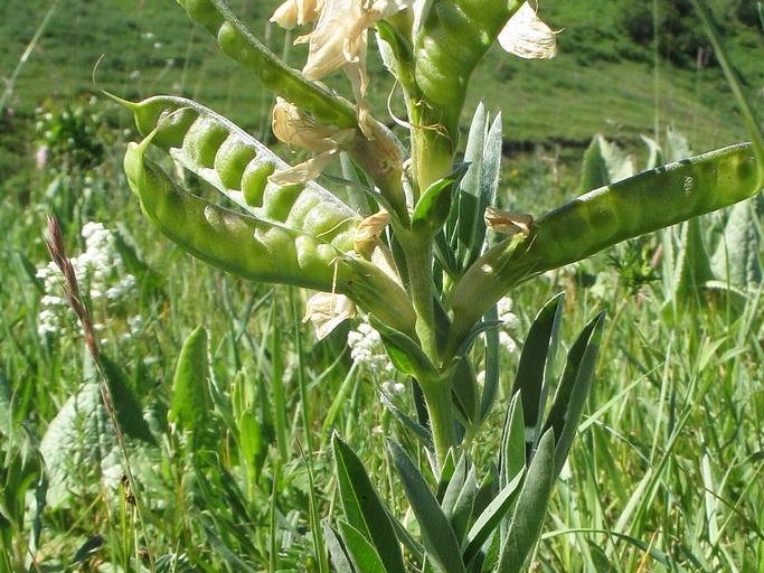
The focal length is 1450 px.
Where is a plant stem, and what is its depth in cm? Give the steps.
Location: (430, 344)
Edge pixels: (414, 238), (443, 461)
Span in the image = sqrt((443 - 414)**2 + (461 - 238)**2) = 225 px
Real span ~ 4.4 cm
Distance from the camera = focal length * real span / span in the image = 1450 * 4.4 / 225 = 28.4 cm
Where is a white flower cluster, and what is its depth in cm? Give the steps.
Location: (92, 280)
Edge pixels: (39, 327), (119, 253)
Span in the image = sqrt((119 - 39)**2 + (327 - 253)**2) = 109 px
Real span ~ 4.7 cm
Distance from the camera = focal length * real span / span in the image = 1450 * 4.7 / 109 = 62.5 cm
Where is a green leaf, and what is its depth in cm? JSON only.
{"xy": [374, 532], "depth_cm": 28.8}
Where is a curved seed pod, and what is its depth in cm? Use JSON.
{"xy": [610, 221], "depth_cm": 28.6}
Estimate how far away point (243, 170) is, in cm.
29.6
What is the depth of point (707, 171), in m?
0.284
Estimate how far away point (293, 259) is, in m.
0.281
